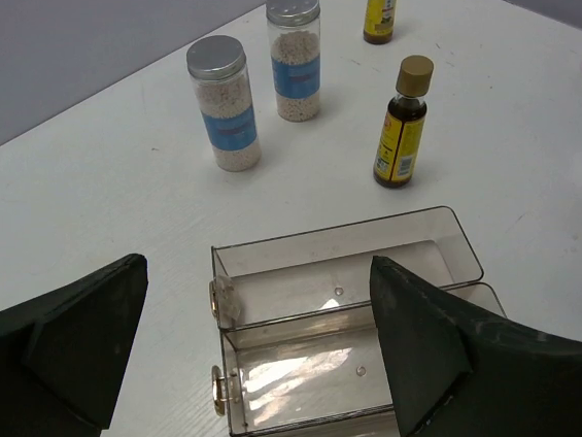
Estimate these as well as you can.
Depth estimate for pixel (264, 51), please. ~63.3 cm
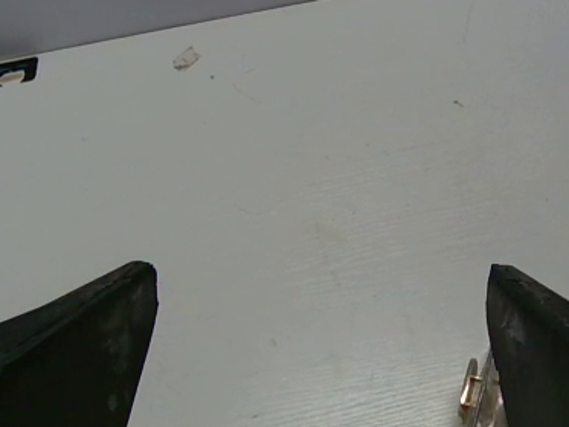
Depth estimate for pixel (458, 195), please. ~46.4 cm
